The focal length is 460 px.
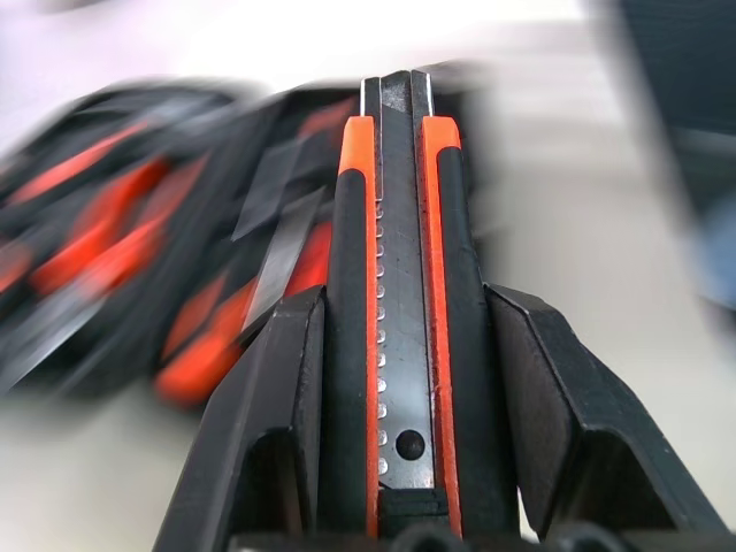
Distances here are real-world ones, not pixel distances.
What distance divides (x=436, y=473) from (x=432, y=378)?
0.052 feet

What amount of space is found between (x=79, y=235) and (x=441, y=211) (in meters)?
0.20

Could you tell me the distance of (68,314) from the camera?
193 mm

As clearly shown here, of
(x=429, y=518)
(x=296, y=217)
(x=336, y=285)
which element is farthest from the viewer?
(x=296, y=217)

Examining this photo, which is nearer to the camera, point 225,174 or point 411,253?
point 411,253

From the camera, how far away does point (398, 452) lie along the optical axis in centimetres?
7.4

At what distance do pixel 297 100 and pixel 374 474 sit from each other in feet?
0.95

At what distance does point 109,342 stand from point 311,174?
0.13 metres

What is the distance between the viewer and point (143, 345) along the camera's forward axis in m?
0.18

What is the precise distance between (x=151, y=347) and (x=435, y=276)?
135mm

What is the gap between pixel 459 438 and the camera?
0.238 feet

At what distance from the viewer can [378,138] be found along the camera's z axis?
0.12 metres

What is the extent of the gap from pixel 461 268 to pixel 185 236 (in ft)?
0.55

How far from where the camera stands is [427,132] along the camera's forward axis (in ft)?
0.37

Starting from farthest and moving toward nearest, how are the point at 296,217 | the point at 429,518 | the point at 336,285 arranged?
the point at 296,217 → the point at 336,285 → the point at 429,518

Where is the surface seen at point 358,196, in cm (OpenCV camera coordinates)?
(-0.2, -1.8, 10.1)

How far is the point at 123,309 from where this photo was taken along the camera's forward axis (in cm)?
19.2

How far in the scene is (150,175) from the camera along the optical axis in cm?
26.1

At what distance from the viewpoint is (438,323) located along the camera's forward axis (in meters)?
0.08

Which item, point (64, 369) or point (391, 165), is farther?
point (64, 369)

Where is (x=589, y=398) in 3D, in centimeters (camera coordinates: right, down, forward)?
(2.9, 1.5, 5.8)

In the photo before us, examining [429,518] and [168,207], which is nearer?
[429,518]

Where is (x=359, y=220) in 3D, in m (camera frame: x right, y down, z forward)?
(-0.001, -0.013, 0.098)
